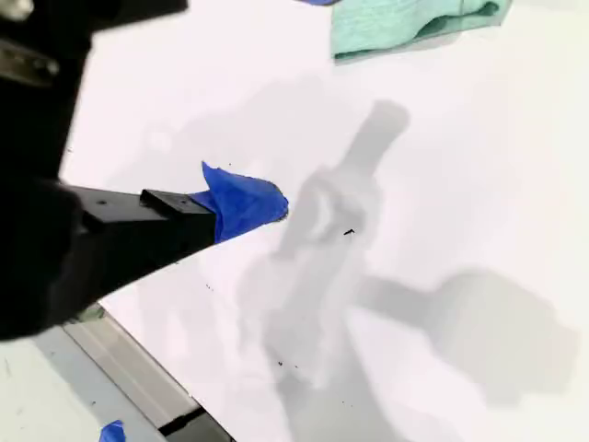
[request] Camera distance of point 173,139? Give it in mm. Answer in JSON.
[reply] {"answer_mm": 208}
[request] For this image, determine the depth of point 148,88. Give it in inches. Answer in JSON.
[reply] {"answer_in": 8.5}
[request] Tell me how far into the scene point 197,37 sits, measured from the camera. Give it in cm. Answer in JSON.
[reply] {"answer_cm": 19.3}
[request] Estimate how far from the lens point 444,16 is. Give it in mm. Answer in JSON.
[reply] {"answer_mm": 124}
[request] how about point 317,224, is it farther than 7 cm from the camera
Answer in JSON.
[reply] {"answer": true}
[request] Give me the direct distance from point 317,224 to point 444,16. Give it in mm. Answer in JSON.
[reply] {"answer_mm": 90}
